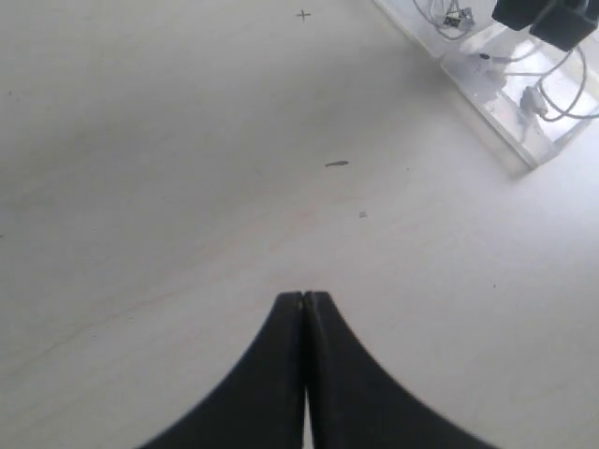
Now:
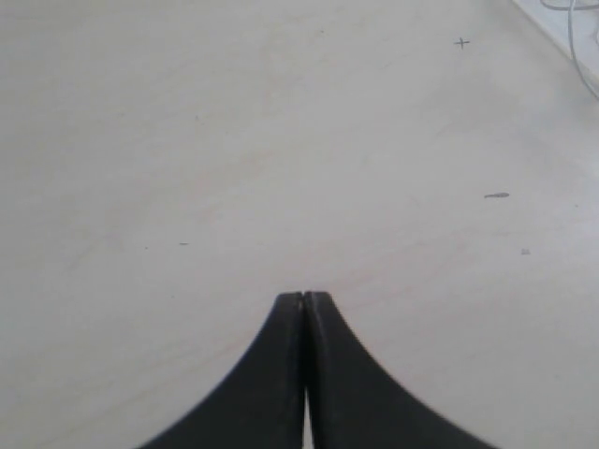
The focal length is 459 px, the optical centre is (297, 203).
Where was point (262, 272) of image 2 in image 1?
[95, 259]
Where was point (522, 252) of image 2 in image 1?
[361, 215]
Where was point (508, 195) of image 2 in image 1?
[347, 162]
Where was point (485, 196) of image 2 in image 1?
[327, 165]
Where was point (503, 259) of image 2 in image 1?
[343, 224]
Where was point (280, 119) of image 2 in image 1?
[112, 92]
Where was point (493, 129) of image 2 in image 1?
[334, 100]
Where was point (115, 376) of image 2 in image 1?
out of view
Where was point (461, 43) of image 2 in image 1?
[303, 15]
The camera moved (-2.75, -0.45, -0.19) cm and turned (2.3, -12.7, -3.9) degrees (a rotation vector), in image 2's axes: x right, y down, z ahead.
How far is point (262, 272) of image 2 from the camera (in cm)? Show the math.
Same point in image 1: (95, 259)
Lens distortion: small
With the camera's turn undone = (95, 259) rotated by (-2.3, 12.7, 3.9) degrees = (203, 264)
Disparity in x = 203 − 262 = -59 px
Pixels from centre = 203 − 297 = -94 px
Depth = (focal length × move right − pixels from centre × move ahead) / disparity = (459 × (-2.75) − (-94) × (-0.19)) / (-59) = (-1262.25 − 17.86) / (-59) = -1280.11 / (-59) = 21.7 cm
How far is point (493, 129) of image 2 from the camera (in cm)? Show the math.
Same point in image 1: (334, 100)
Lens distortion: small
With the camera's turn undone = (334, 100) rotated by (-2.3, 12.7, 3.9) degrees = (446, 121)
Disparity in x = 446 − 493 = -47 px
Pixels from centre = 446 − 297 = 149 px
Depth = (focal length × move right − pixels from centre × move ahead) / disparity = (459 × (-2.75) − 149 × (-0.19)) / (-47) = (-1262.25 − (-28.31)) / (-47) = -1233.94 / (-47) = 26.3 cm
